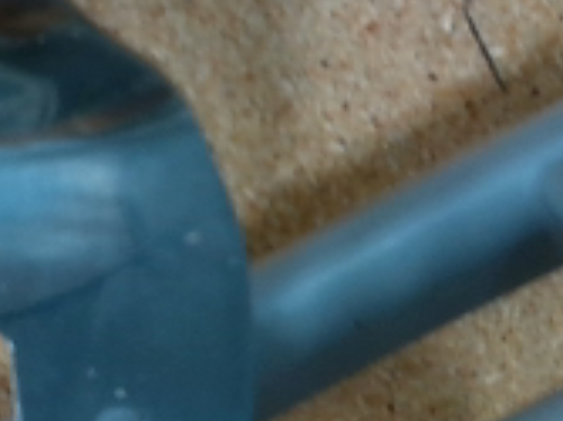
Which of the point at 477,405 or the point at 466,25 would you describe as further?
the point at 477,405

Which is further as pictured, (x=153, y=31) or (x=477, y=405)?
(x=477, y=405)

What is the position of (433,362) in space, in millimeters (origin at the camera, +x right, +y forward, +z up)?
(26, 183, -26)

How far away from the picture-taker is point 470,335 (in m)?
0.18

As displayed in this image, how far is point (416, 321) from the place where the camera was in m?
0.15

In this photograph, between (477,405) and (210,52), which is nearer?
(210,52)

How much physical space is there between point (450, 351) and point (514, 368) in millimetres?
12

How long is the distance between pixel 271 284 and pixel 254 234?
2.3cm

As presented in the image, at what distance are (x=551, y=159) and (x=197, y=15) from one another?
5.3 cm

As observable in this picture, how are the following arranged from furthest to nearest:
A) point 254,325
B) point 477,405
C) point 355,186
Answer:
point 477,405, point 355,186, point 254,325

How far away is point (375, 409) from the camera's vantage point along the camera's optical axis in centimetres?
18.5

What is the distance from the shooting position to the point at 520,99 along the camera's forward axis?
162 millimetres

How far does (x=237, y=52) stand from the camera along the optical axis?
0.15m

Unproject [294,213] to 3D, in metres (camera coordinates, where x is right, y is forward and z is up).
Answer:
(0.002, 0.165, -0.001)

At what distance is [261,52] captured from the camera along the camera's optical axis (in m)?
0.15

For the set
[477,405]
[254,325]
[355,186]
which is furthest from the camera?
[477,405]

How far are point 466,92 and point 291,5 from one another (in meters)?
0.03

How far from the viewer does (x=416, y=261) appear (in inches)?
5.59

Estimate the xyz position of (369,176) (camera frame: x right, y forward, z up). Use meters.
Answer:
(0.014, 0.164, 0.005)

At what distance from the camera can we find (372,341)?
148mm

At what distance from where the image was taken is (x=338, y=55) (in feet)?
0.51
